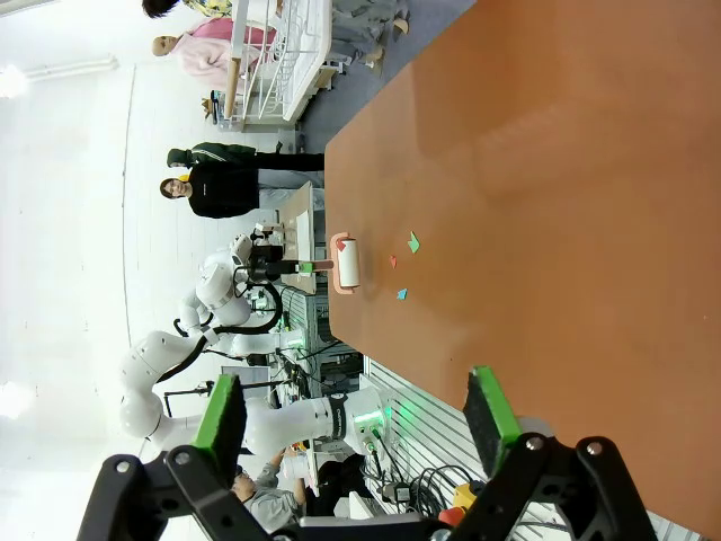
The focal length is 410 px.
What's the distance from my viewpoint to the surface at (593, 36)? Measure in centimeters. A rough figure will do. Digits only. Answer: 32
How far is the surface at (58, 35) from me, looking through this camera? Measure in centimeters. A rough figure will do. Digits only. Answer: 254
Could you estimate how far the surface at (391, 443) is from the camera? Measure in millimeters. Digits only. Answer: 1046
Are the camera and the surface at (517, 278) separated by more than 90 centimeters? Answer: no
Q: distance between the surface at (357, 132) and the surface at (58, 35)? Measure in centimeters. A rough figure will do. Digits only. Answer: 372
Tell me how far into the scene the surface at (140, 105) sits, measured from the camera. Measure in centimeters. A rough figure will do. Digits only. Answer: 327
